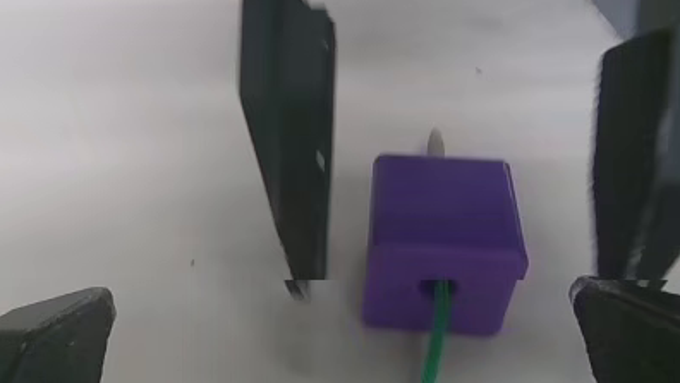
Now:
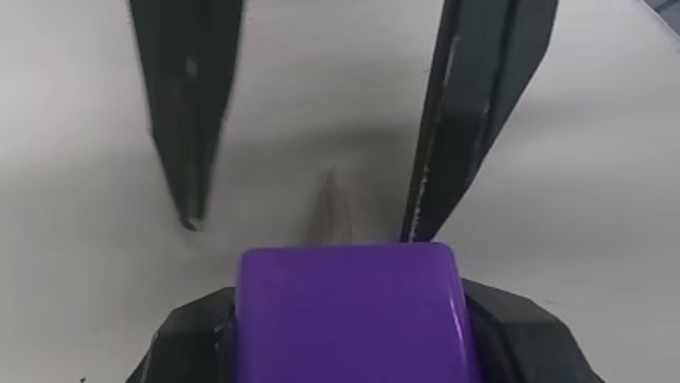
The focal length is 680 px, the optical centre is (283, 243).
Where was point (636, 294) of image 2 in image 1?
[585, 249]
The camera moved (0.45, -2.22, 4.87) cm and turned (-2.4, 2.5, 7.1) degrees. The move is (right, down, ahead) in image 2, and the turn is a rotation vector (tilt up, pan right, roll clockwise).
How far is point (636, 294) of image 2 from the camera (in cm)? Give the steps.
Same point in image 1: (585, 249)
Lens distortion: small
Without the rotation = (585, 249) rotated by (2.4, -2.5, -7.1) degrees = (547, 186)
Disparity in y = 186 - 294 = -108 px
Pixels from centre = 186 - 243 = -57 px
Depth = (focal length * move down - pixels from centre * move ahead) / disparity = (680 * (-2.22) - (-57) * 4.87) / (-108) = (-1509.6 - (-277.59)) / (-108) = -1232.01 / (-108) = 11.4 cm
